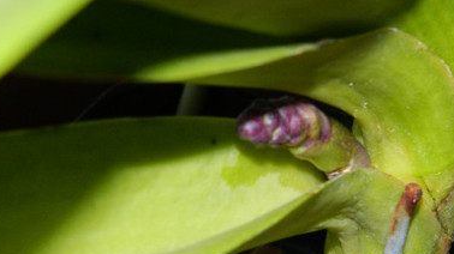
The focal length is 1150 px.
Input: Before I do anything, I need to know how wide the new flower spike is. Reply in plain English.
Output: The width of the new flower spike is 1.0 centimetres.
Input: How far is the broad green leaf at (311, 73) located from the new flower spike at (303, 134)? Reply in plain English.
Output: A string stretched from the broad green leaf at (311, 73) to the new flower spike at (303, 134) would measure 1.1 centimetres.
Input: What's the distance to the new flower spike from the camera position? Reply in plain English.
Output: From where the picture was taken, the new flower spike is about 20.4 centimetres away.
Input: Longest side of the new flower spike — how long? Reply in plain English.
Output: At its longest, the new flower spike measures roughly 2.4 centimetres.
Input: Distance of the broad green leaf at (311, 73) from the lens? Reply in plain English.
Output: The estimated depth of the broad green leaf at (311, 73) from the camera is 20.1 centimetres.
